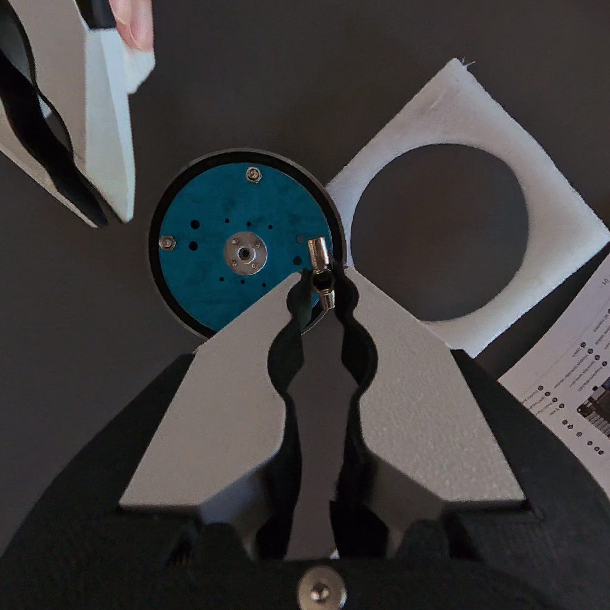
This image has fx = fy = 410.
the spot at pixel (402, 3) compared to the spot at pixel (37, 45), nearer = spot at pixel (37, 45)
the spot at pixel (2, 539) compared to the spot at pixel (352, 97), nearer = spot at pixel (352, 97)
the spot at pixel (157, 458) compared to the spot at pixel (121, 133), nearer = spot at pixel (157, 458)
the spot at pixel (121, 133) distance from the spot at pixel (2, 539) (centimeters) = 24.6
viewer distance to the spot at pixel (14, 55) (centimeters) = 15.1
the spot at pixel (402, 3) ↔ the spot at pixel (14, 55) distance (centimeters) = 16.8
